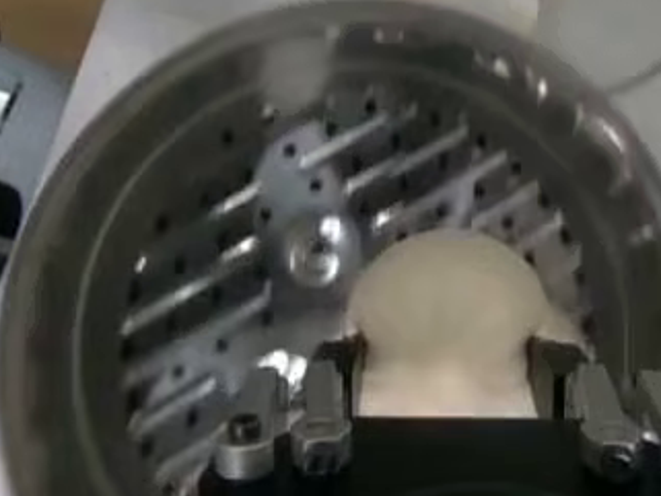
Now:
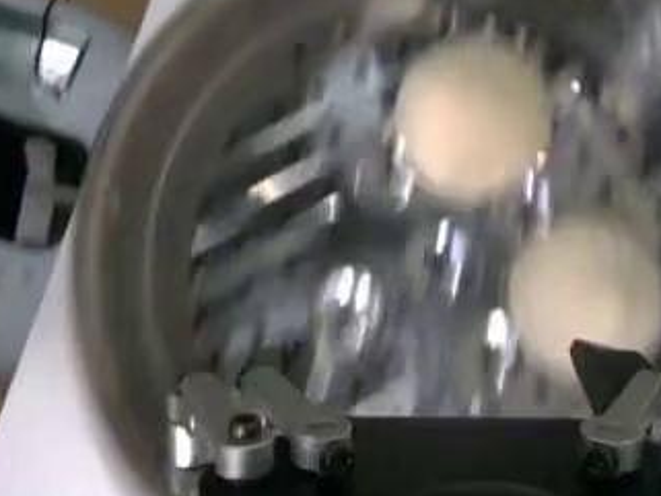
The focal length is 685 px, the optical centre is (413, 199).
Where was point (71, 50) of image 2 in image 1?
[1, 94]
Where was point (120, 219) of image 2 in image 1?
[47, 316]
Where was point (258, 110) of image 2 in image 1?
[188, 194]
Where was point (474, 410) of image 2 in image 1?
hidden
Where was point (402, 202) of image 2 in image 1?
[332, 281]
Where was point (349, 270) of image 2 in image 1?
[281, 350]
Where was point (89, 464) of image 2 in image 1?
out of view
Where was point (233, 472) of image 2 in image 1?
on the gripper
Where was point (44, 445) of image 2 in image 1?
out of view
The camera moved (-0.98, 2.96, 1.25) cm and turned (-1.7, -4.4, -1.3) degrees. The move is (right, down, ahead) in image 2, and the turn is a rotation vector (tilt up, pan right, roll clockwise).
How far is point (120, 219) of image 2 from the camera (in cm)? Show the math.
Same point in image 1: (47, 316)
Lens distortion: small
Corrected for the turn = (47, 316) rotated by (1.7, 4.4, 1.3) degrees = (111, 284)
Parallax in y = 284 - 219 = 65 px
Pixels from centre = 284 - 199 = 85 px
Depth = (focal length · move down - pixels from centre · move ahead) / parallax = (685 · 2.96 - 85 · 1.25) / 65 = (2027.6 - 106.25) / 65 = 1921.35 / 65 = 29.6 cm
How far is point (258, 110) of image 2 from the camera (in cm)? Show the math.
Same point in image 1: (188, 194)
Lens distortion: small
Corrected for the turn = (188, 194) rotated by (1.7, 4.4, 1.3) degrees = (245, 170)
Parallax in y = 170 - 110 = 60 px
Pixels from centre = 170 - 199 = -29 px
Depth = (focal length · move down - pixels from centre · move ahead) / parallax = (685 · 2.96 - (-29) · 1.25) / 60 = (2027.6 - (-36.25)) / 60 = 2063.85 / 60 = 34.4 cm
